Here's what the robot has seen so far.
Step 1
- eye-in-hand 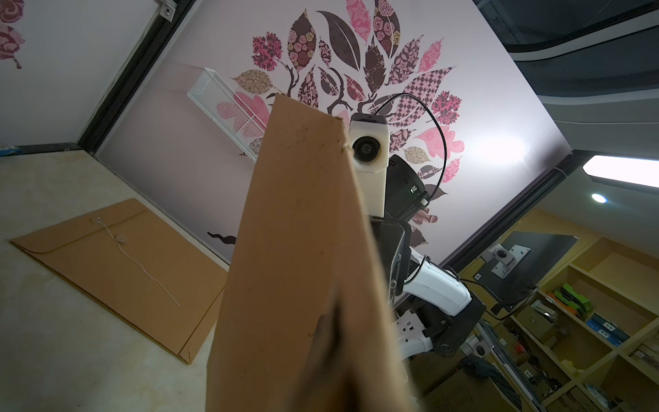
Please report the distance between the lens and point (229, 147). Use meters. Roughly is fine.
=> 0.64 meters.
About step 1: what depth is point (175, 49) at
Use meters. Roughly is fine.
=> 0.58 meters.
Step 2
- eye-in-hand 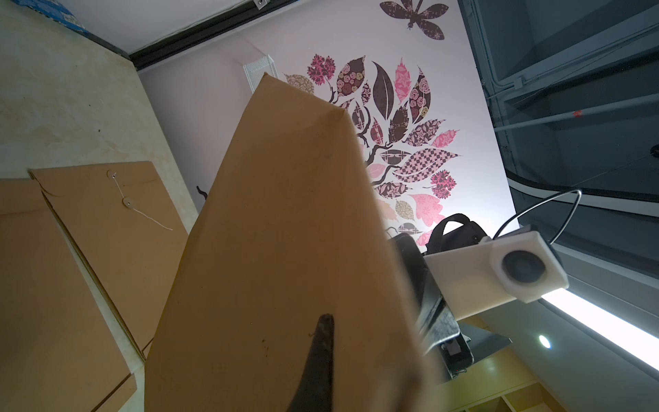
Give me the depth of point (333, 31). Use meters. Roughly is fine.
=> 0.69 meters.
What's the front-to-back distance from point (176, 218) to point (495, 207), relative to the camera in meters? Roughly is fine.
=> 0.17 meters.
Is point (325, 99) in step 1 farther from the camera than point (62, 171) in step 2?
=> Yes.
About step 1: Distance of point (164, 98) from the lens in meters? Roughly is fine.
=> 0.60 meters.
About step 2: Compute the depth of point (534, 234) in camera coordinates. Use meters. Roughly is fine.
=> 0.15 meters.
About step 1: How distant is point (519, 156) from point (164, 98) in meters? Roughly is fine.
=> 1.00 meters.
